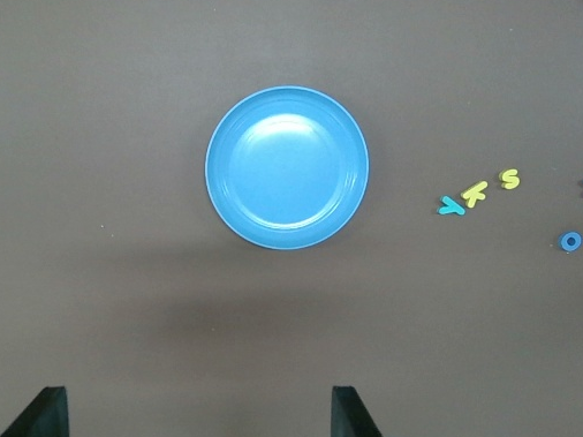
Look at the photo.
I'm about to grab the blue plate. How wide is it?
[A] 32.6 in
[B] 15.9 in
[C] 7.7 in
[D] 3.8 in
C

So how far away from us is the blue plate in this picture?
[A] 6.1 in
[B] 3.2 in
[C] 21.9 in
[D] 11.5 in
C

